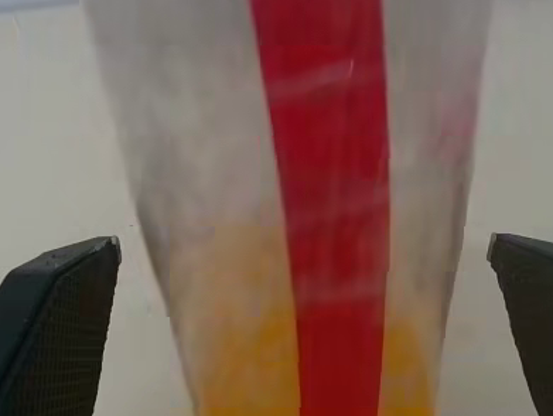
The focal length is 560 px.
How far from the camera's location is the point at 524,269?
0.09 metres

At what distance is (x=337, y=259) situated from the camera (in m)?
0.07

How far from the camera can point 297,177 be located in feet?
0.21

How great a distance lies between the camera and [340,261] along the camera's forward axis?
70 mm

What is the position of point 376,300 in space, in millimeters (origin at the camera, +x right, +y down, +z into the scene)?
(13, 12, 73)

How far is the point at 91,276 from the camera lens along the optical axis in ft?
0.28

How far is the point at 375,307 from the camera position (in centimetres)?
7.3

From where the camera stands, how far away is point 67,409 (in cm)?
7.2

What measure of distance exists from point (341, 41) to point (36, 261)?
5.5cm

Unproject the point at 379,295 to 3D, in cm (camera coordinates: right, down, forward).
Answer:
(1.4, 1.1, 7.4)

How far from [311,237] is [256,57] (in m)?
0.02

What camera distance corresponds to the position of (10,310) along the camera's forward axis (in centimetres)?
6.8

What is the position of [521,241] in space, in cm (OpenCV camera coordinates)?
(4.2, 0.6, 9.5)

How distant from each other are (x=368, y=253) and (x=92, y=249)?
46 millimetres

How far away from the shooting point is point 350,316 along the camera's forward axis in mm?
73

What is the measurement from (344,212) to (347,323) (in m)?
0.02

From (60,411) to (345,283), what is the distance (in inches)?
1.57
